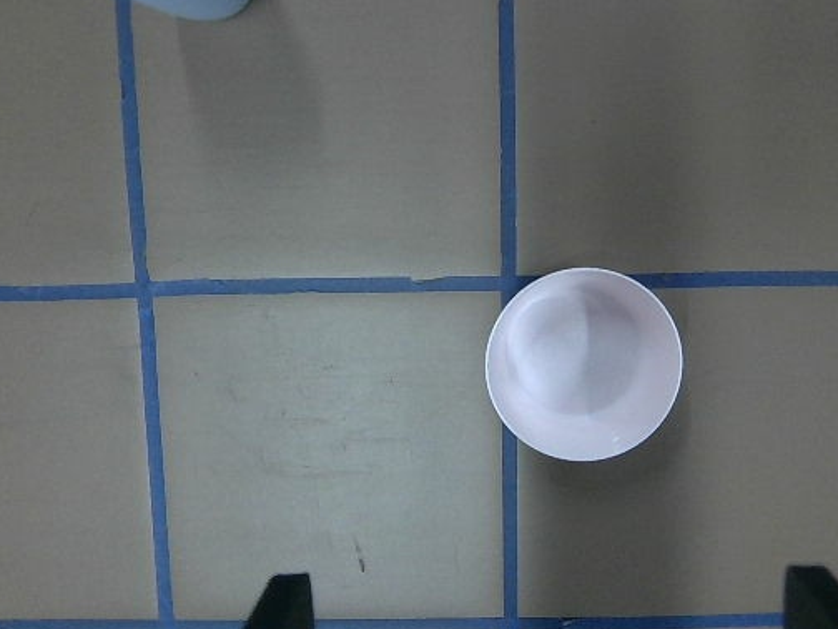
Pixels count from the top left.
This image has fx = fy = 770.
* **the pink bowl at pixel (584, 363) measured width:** 12.0 centimetres
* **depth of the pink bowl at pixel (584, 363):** 50.7 centimetres
